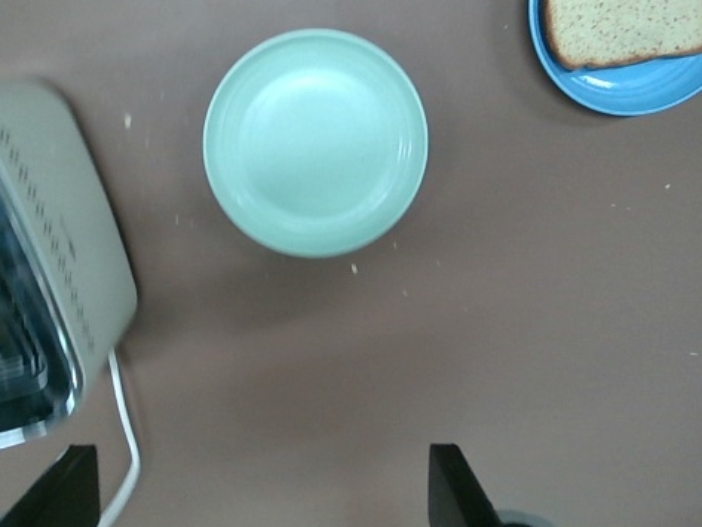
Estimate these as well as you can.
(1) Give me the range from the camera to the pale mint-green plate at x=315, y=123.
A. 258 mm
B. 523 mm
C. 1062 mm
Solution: B
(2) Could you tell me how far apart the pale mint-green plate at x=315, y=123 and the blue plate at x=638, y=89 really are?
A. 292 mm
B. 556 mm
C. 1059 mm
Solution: A
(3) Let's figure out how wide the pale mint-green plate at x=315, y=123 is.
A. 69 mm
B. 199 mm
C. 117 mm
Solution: B
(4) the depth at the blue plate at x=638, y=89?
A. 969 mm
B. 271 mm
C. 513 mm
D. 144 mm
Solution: C
